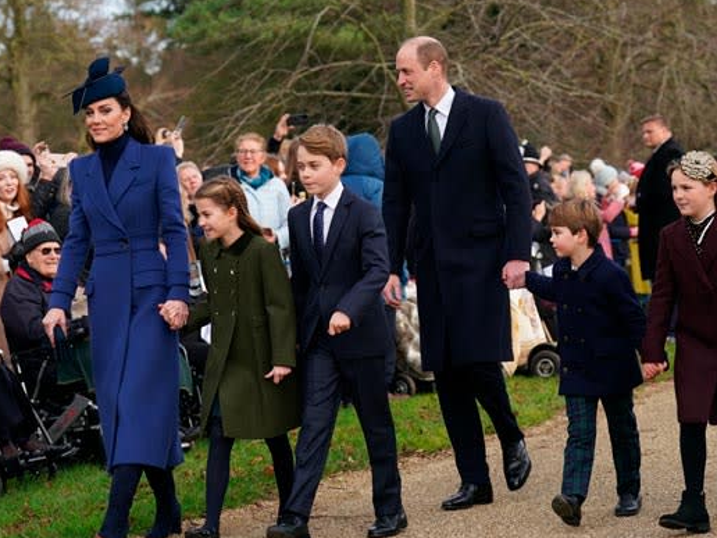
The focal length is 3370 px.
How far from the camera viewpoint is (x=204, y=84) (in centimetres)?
4847

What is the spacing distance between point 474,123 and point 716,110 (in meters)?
44.0

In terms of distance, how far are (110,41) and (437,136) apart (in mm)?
48733

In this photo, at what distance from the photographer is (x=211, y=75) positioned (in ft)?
149

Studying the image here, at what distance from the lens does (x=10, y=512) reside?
17430 mm

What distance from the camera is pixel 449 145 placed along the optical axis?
16.8 metres

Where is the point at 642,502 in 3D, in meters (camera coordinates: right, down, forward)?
(1.41, 1.16, 16.68)

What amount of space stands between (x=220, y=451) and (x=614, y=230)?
22868 millimetres

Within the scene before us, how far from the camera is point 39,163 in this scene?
1030 inches

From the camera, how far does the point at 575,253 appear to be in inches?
646

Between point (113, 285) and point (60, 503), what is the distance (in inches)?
98.1

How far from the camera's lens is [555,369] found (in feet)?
91.6

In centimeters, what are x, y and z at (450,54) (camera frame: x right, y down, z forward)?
(116, -268, 4210)

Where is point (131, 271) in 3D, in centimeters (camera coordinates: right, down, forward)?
(-105, 1, 1562)

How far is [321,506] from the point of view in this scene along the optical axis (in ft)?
58.4

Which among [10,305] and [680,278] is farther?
[10,305]

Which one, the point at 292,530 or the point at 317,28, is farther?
the point at 317,28

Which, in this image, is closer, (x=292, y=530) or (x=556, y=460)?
(x=292, y=530)

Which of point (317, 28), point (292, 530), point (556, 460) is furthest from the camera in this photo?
point (317, 28)

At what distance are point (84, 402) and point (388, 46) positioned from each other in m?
23.8

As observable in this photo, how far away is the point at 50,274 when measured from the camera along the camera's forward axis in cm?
2065

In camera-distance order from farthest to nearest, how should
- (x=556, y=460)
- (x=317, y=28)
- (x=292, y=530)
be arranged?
1. (x=317, y=28)
2. (x=556, y=460)
3. (x=292, y=530)

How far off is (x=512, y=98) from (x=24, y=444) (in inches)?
913
